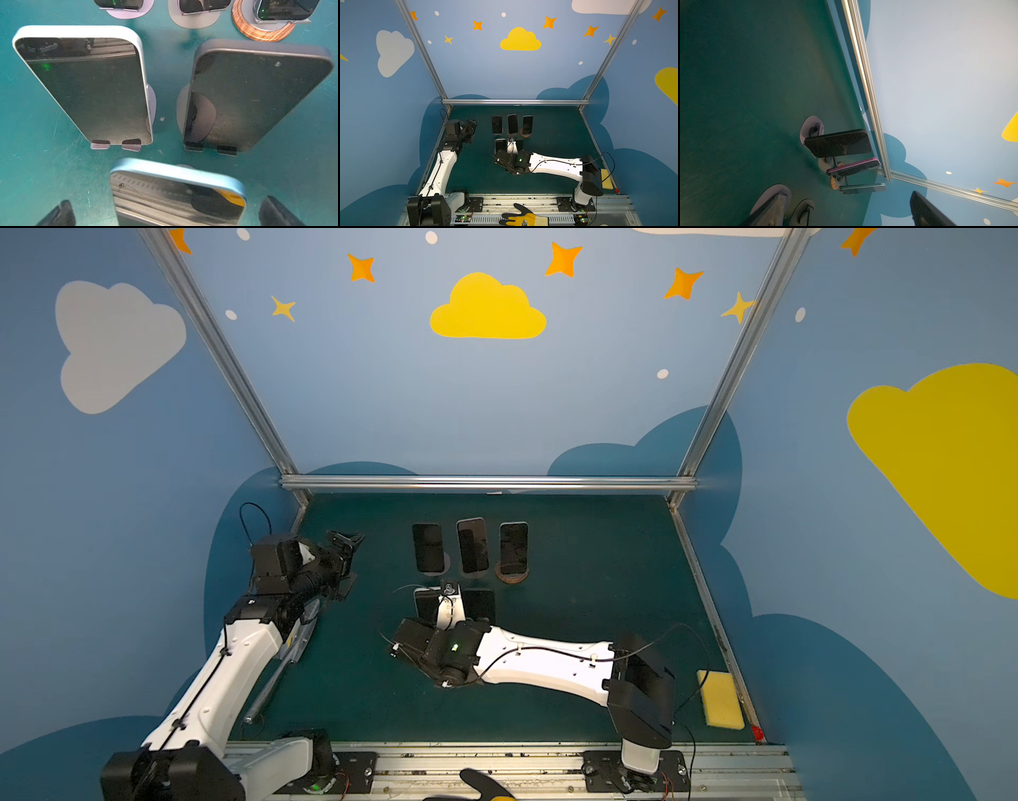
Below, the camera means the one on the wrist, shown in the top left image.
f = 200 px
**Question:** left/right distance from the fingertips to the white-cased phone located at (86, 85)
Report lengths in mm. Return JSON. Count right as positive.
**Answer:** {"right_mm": -50}

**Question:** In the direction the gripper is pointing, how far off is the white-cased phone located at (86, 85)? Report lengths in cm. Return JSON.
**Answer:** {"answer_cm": 6.3}

